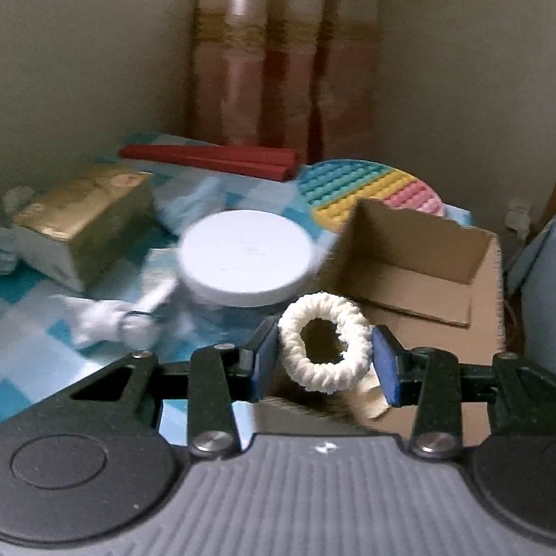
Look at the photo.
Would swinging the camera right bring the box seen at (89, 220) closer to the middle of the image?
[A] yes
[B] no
B
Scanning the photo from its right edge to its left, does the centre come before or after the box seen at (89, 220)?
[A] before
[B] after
A
